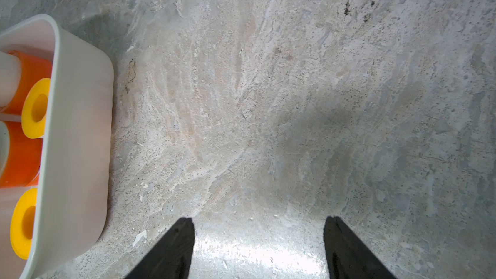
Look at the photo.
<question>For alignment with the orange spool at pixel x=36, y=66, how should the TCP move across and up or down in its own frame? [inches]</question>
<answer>It's 9.6 inches to the left and 1.4 inches up in the gripper's frame.</answer>
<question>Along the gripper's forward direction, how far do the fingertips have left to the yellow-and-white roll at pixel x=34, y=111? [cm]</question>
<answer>11.9 centimetres or so.</answer>
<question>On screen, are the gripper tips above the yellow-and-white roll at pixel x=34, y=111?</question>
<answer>No.</answer>
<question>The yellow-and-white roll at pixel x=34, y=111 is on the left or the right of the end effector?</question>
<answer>Looks like left.</answer>
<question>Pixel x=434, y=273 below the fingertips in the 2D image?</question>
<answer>Yes.</answer>
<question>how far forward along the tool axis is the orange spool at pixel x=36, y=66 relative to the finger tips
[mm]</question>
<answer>About 155 millimetres along the axis.</answer>
